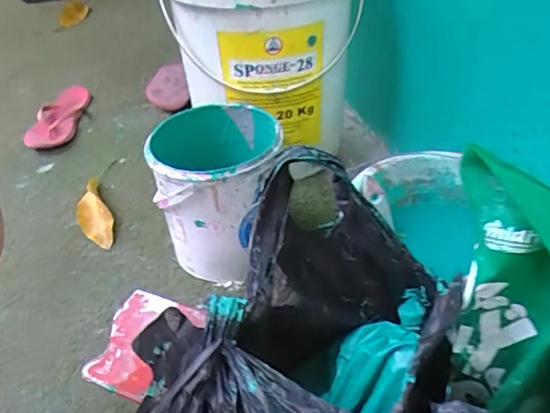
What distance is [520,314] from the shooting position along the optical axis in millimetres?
422

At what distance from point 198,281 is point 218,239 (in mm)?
102

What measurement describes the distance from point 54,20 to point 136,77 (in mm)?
531

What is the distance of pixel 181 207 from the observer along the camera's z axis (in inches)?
26.95

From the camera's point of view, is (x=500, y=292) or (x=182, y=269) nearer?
(x=500, y=292)

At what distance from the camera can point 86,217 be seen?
88.4 cm

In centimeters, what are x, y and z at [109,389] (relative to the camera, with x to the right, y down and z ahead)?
(-19.9, 22.0, 64.1)

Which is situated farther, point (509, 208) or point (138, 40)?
point (138, 40)

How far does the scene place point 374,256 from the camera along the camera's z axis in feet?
1.58

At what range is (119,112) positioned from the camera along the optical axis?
1.22 m

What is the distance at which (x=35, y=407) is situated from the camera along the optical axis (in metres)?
0.64

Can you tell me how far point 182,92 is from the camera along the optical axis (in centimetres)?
109.4

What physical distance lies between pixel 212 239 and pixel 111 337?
7.27 inches

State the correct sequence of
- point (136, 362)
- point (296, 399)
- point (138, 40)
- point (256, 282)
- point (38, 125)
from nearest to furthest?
point (296, 399) → point (256, 282) → point (136, 362) → point (38, 125) → point (138, 40)

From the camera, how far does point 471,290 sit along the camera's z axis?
411 millimetres

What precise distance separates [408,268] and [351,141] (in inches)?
24.84

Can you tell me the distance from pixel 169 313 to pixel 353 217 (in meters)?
0.17

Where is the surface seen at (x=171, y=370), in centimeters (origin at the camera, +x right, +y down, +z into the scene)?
(-8.0, 12.7, 41.3)

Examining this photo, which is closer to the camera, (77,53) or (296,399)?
(296,399)

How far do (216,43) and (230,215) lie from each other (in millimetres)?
263

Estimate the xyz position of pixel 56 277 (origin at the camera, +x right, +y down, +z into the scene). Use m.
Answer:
(-0.331, 0.107, 0.808)

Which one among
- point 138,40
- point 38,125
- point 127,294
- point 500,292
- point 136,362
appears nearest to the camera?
point 500,292

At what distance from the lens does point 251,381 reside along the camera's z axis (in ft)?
1.14
